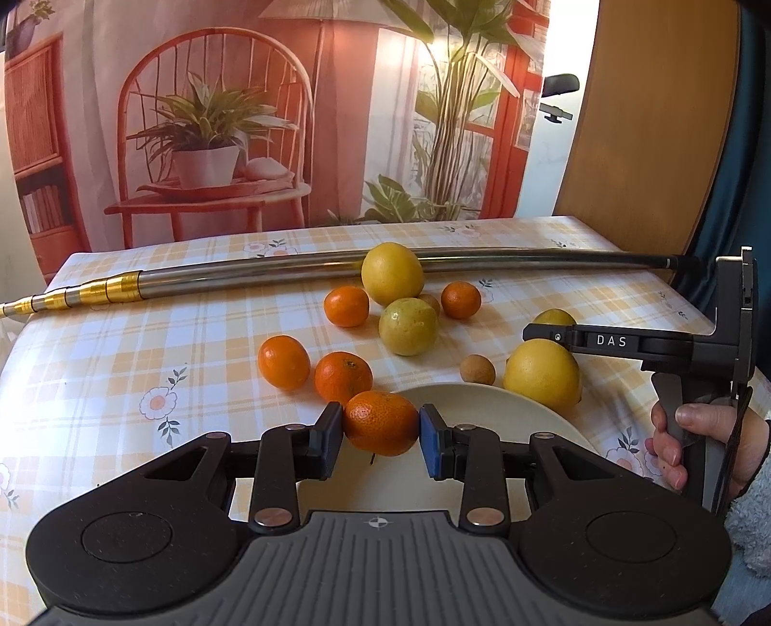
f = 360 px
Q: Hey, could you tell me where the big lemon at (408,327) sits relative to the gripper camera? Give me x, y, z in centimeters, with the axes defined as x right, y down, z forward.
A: (2.2, 0.1, 27.4)
